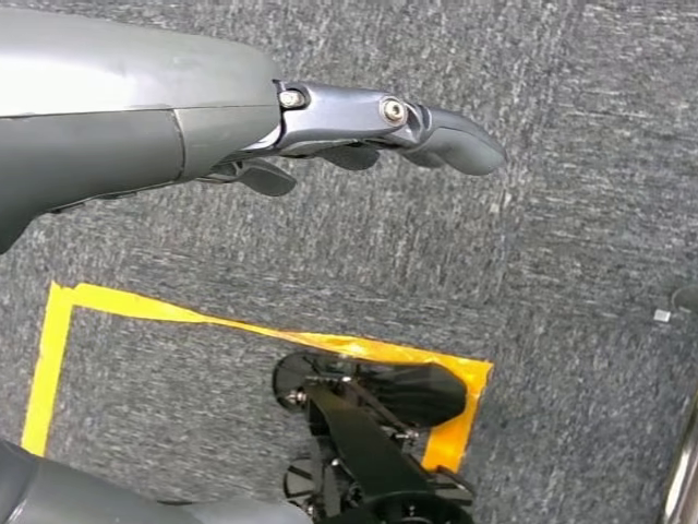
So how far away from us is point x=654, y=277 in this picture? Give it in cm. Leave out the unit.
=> 35
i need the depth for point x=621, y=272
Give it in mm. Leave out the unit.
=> 350
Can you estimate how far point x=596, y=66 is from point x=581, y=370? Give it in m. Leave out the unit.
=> 0.23
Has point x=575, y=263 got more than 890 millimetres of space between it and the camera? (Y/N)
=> N.
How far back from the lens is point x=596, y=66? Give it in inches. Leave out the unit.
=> 13
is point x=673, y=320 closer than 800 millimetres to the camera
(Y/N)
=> Y.
